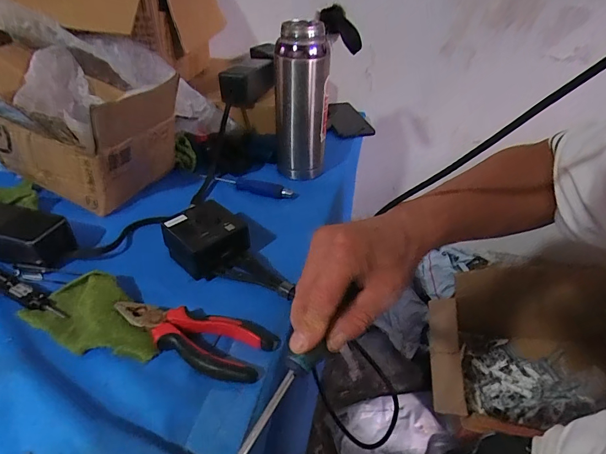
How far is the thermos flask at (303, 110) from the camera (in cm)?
58.0
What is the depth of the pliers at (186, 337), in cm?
36.0
